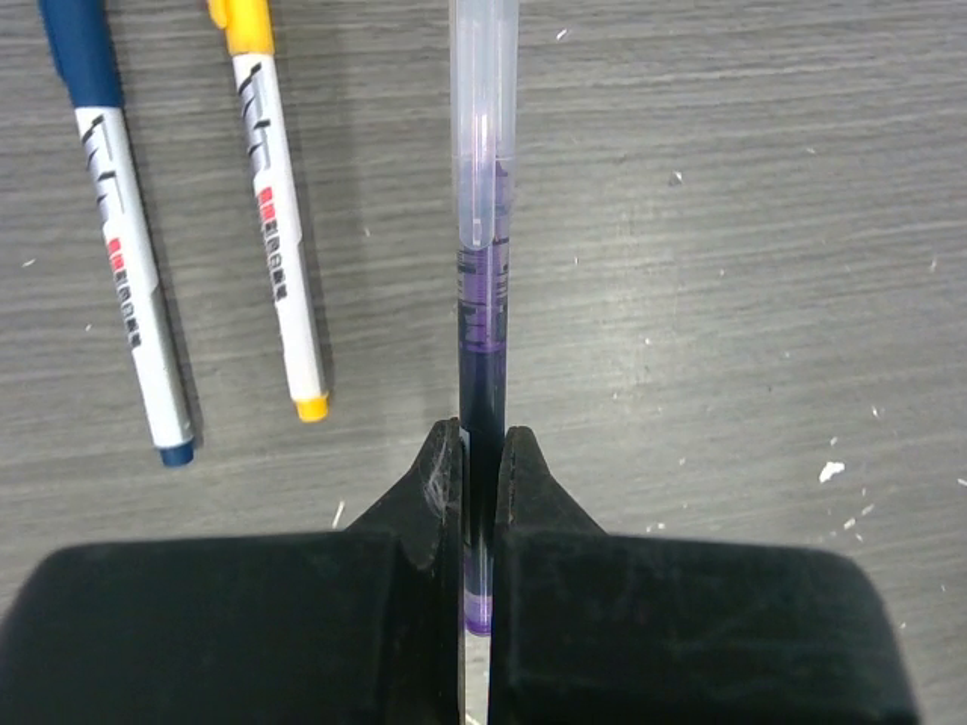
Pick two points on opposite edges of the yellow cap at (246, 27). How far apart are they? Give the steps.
Physical span ≈ 1.2 cm
Opposite edges: (219, 27), (271, 27)
Span in the image = 271 - 219 = 52 px
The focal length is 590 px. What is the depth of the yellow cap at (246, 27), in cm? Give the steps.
Depth = focal length * physical span / span in the image = 590 * 1.2 / 52 = 13.6 cm
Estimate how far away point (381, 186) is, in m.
0.168
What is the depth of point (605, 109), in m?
0.171
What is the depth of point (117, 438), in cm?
17.9
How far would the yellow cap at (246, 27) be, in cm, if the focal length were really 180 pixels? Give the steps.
Depth = focal length * physical span / span in the image = 180 * 1.2 / 52 = 4.2 cm
